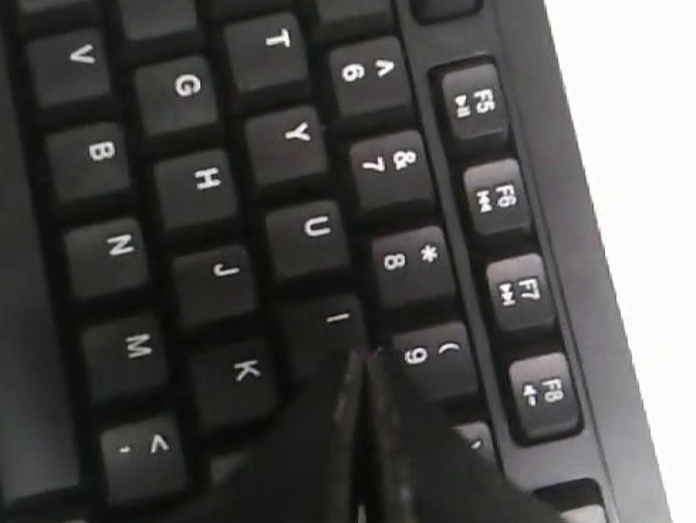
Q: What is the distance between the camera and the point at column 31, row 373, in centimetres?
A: 13.4 cm
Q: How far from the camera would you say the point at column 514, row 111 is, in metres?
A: 0.139 m
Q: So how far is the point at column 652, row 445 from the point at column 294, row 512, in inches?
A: 3.7 in
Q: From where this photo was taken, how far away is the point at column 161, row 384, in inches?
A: 5.3 in
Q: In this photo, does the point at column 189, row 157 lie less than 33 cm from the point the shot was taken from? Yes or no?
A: Yes
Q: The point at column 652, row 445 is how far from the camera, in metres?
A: 0.137 m
